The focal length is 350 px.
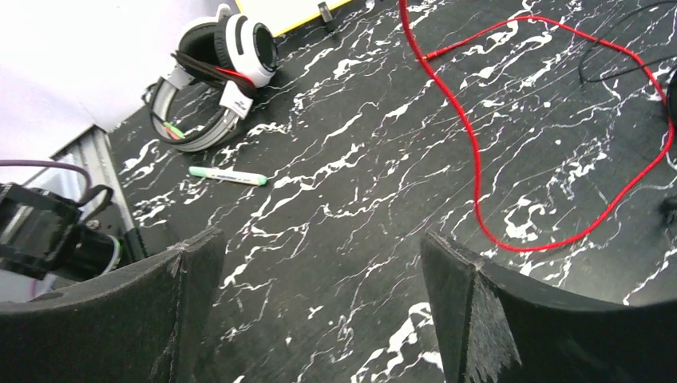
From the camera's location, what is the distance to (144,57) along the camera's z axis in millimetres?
594

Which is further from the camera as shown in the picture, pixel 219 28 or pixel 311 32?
pixel 311 32

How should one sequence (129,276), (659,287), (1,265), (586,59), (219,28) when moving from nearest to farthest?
(129,276) < (659,287) < (1,265) < (586,59) < (219,28)

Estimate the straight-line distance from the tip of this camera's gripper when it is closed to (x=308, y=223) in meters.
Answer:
0.227

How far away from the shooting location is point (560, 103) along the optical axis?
34.9 cm

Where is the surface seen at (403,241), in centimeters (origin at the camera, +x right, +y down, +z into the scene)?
(6.1, 4.4, 33.0)

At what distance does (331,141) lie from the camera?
0.423 metres

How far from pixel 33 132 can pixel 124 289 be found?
68.1 centimetres

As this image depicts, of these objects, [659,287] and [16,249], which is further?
[16,249]

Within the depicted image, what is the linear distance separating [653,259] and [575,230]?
0.173 feet

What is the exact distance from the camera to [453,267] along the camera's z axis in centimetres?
10.8

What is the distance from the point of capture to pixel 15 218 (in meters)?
0.320

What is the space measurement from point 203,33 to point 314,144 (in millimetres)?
224

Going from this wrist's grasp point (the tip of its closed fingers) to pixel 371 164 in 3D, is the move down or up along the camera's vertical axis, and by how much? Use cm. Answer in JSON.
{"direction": "up", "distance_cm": 5.1}

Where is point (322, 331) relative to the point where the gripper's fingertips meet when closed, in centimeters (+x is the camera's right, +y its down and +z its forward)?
(-0.7, 10.6, 16.3)

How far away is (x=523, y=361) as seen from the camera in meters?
0.069

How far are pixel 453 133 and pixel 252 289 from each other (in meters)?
0.268

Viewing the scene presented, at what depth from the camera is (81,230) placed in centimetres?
38.4

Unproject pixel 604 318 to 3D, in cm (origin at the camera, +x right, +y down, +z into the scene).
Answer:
(3.8, 1.8, 4.8)

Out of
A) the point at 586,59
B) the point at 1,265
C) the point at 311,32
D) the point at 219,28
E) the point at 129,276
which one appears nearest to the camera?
the point at 129,276

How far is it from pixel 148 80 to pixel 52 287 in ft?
1.218

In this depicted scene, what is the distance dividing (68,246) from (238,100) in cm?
25.7

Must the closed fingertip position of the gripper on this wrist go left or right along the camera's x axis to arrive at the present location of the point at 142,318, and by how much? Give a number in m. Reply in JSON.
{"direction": "left", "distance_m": 0.041}

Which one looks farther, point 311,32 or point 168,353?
point 311,32

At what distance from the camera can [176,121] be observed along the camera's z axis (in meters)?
0.552

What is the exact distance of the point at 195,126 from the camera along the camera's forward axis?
0.528 metres

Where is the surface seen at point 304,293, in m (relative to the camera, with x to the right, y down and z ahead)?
(-0.033, 0.095, 0.336)
